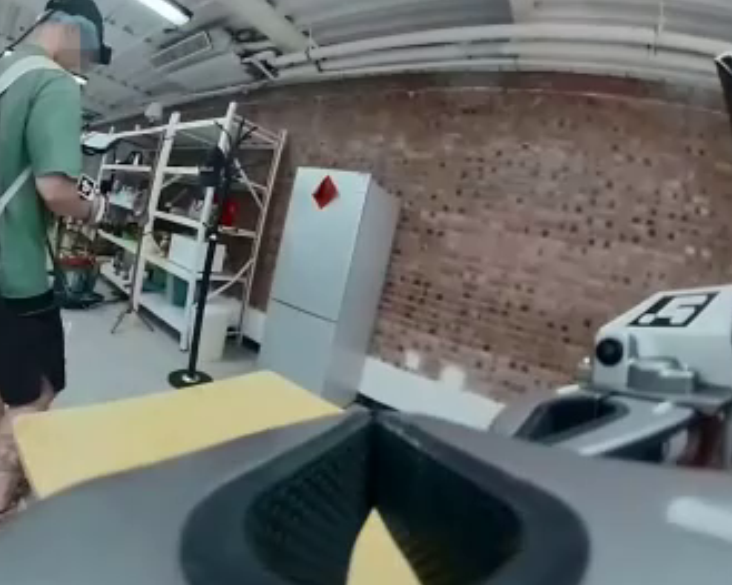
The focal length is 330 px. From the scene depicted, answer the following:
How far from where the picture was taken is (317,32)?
2.451 m

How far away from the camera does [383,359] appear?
2.400m

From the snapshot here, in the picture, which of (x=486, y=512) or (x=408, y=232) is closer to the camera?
(x=486, y=512)

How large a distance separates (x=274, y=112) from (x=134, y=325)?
2.427 m

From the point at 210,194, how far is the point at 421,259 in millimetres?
1655

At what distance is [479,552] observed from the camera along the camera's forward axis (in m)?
0.075

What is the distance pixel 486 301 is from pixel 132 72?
5.453m

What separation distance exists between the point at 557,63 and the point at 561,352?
181.9 centimetres

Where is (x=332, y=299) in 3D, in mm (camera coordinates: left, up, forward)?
(186, -39, 1870)

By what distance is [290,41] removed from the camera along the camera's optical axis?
7.888ft

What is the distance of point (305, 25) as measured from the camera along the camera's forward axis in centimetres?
237.0

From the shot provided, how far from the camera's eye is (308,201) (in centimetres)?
195.0

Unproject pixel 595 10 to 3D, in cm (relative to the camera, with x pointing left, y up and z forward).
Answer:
(-147.5, 174.3, 142.2)

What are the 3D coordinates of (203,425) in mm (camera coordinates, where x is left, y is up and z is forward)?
(302, -257, 586)

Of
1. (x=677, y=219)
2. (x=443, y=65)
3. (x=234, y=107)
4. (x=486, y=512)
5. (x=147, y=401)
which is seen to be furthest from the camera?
(x=234, y=107)

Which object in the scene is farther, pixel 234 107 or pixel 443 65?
pixel 234 107

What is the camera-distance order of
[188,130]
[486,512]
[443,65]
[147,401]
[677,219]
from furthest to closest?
1. [188,130]
2. [443,65]
3. [677,219]
4. [147,401]
5. [486,512]

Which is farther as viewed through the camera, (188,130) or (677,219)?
(188,130)

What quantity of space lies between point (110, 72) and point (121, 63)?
535mm

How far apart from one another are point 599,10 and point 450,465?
267.1 cm

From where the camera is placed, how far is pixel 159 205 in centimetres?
314.4

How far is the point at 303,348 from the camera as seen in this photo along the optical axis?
77.40 inches

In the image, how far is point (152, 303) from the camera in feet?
9.637
